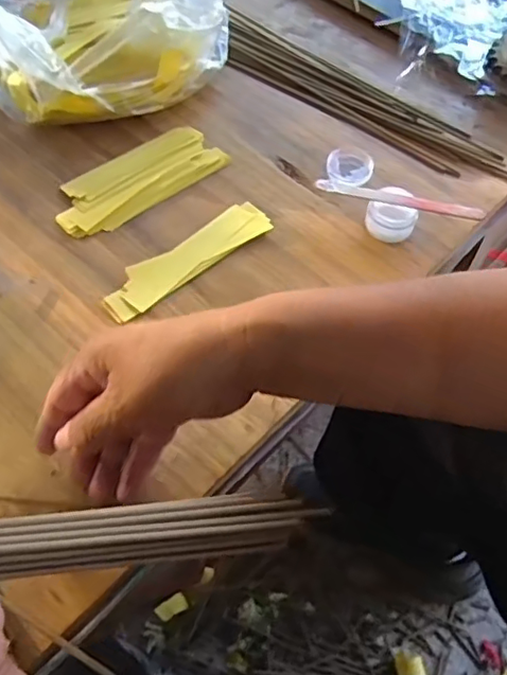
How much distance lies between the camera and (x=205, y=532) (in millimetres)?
264

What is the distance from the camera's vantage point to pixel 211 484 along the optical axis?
0.35 metres

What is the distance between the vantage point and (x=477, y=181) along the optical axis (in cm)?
48.1

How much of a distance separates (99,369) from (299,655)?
0.52 metres

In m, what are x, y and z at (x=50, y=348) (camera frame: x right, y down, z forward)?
(-0.132, 0.006, 0.397)

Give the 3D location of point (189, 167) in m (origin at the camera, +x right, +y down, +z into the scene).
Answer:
(-0.051, -0.136, 0.475)

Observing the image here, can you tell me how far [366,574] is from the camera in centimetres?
74.9

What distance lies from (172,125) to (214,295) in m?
0.18

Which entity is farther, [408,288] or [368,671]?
[368,671]

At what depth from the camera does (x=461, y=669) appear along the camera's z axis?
696 mm

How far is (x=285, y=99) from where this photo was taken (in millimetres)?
528

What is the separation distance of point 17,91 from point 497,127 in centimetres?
40.9

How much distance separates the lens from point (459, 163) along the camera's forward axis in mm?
491

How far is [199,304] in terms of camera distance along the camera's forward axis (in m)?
0.42

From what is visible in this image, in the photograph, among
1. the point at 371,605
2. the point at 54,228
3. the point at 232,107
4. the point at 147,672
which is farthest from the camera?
the point at 371,605

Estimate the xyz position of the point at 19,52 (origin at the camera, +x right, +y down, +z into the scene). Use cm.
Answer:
(-18.3, -22.4, 46.4)

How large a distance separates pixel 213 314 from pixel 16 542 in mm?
127

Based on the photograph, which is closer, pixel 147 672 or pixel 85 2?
pixel 85 2

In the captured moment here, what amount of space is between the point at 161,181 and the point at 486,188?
258mm

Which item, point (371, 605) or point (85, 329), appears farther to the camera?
point (371, 605)

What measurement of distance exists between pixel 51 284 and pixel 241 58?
0.29 metres

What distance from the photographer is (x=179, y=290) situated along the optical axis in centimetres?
42.2

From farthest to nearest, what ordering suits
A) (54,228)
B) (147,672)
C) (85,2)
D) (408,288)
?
(147,672)
(85,2)
(54,228)
(408,288)
